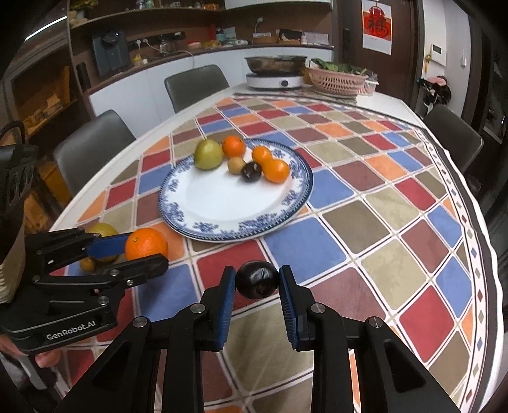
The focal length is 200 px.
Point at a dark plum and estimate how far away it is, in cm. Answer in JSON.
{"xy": [256, 279], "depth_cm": 11.0}
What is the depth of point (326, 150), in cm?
31.9
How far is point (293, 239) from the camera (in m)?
0.20
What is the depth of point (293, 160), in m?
0.28
